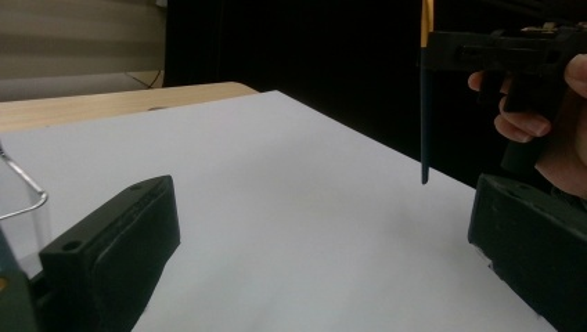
camera to the holder seen at column 29, row 188 distance pls
Reply in plain English. The camera sees the holder seen at column 29, row 188 at a depth of 11.8 centimetres.
farther from camera: the spot at column 201, row 78 than the spot at column 416, row 270? (Y/N) Y
farther from camera: the spot at column 240, row 87 or the spot at column 244, row 179? Reply in plain English. Of the two, the spot at column 240, row 87 and the spot at column 244, row 179, the farther is the spot at column 240, row 87.
how far is the spot at column 416, row 270 from the holder seen at column 29, row 188 in real life
Reply in plain English. As the crow flies, the holder seen at column 29, row 188 to the spot at column 416, row 270 is 28.6 centimetres.
